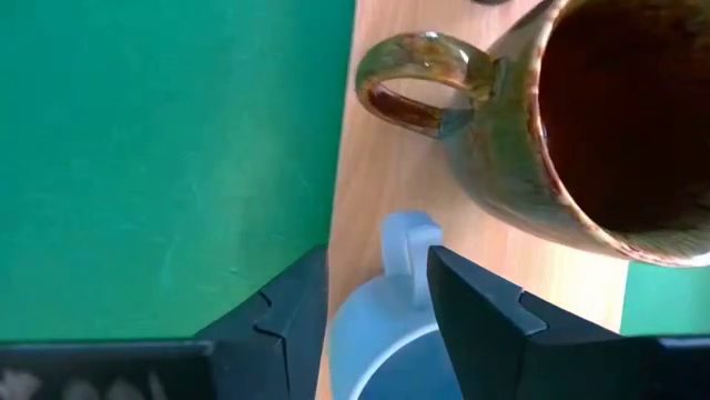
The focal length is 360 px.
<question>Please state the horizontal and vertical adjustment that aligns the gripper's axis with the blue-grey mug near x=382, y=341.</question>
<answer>Adjust 0.1 cm left and 3.9 cm down.</answer>
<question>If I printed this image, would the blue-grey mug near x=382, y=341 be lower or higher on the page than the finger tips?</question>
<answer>The blue-grey mug near x=382, y=341 is lower in the image.</answer>
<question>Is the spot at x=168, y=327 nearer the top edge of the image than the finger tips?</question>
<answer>No.</answer>
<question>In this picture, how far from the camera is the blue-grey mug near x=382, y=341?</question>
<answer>Somewhere near 13.2 cm.</answer>
